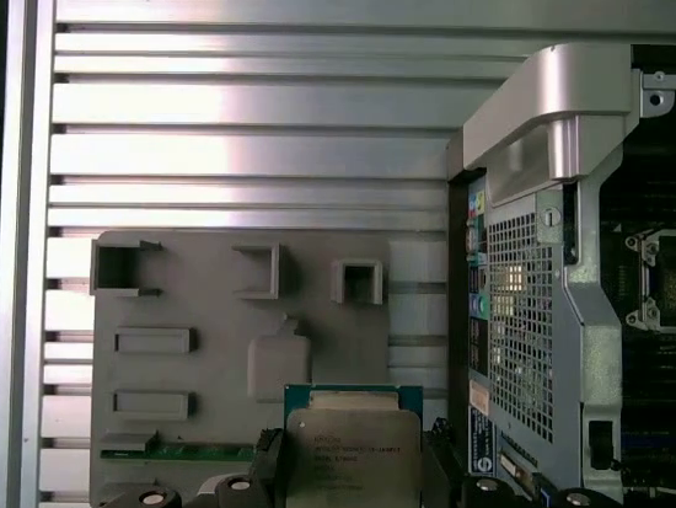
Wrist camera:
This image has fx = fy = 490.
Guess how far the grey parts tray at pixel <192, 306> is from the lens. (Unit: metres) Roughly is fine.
Approximately 0.36 m.
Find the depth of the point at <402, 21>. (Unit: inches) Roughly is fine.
It's 15 in away.
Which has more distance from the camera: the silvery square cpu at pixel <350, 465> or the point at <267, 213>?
The point at <267, 213> is further away.
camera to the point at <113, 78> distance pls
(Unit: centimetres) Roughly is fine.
The camera is 37 cm from the point at <113, 78>.
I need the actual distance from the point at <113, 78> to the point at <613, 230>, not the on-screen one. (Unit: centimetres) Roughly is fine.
It comes to 39 cm.
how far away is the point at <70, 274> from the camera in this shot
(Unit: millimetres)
Somewhere near 363 mm.
